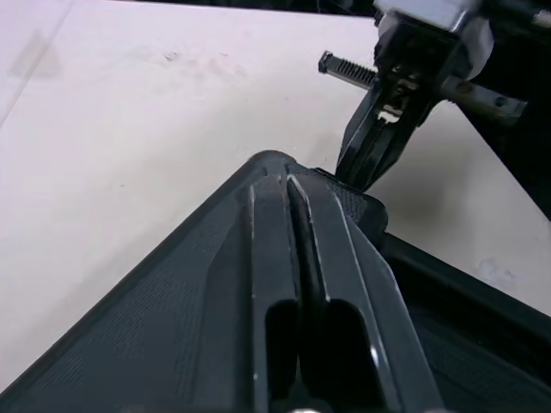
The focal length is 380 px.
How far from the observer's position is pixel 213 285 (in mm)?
61

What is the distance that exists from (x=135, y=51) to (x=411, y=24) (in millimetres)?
379

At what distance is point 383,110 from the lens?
22.3cm

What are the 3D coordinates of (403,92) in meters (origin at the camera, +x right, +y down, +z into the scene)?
(0.072, -0.064, 0.210)

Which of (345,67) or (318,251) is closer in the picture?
(318,251)

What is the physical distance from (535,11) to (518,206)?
0.574ft

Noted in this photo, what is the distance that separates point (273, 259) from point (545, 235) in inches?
11.23

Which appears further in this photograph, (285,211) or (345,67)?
(345,67)

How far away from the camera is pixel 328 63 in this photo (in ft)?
0.799

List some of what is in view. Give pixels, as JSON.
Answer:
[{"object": "lid", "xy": [151, 331]}]

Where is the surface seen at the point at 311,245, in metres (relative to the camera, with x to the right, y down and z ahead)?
(0.006, 0.007, 0.066)

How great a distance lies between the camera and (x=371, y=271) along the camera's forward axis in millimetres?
64

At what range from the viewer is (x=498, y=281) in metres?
0.235

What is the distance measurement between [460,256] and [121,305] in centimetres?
20.9

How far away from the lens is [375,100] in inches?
8.50

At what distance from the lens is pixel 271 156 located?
19.7 cm

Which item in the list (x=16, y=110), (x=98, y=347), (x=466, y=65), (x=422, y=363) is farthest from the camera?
(x=16, y=110)

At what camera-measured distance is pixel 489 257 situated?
25.0 centimetres
